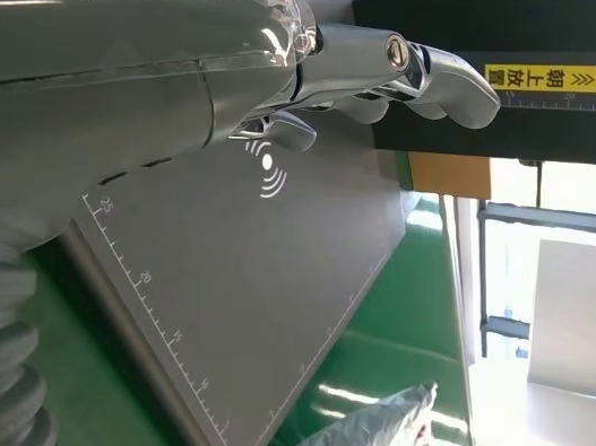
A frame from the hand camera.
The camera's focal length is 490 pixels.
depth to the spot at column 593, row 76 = 33 centimetres
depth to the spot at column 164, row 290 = 28 centimetres
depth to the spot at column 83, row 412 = 29 centimetres
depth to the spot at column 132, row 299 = 27 centimetres
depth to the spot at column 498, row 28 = 35 centimetres
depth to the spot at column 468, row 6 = 36 centimetres
